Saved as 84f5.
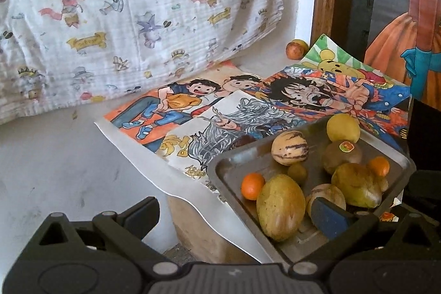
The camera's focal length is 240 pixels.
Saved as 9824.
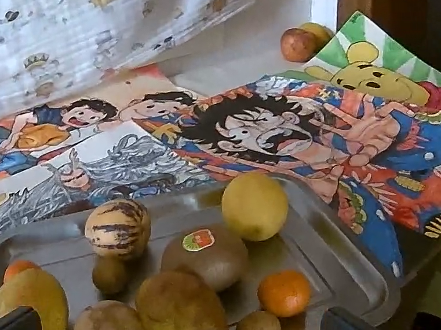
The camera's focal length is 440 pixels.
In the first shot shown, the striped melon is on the right.
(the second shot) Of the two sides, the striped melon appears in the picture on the left.
